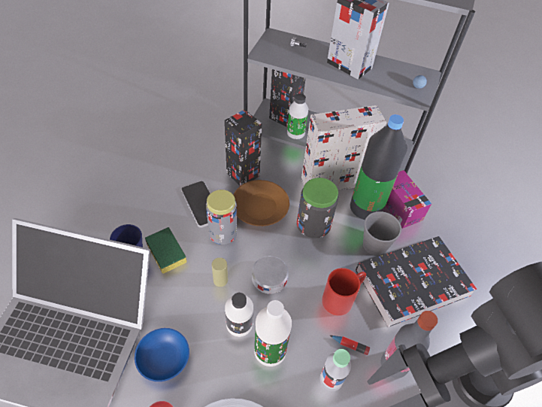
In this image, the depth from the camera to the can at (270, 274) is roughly 107.1 centimeters.
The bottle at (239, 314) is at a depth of 94.5 centimeters.
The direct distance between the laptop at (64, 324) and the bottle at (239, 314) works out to 38.6 centimeters.
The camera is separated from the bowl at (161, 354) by 98.0 centimeters.
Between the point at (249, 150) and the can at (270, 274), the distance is 32.0 centimeters.
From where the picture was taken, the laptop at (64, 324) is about 99.9 centimeters away.
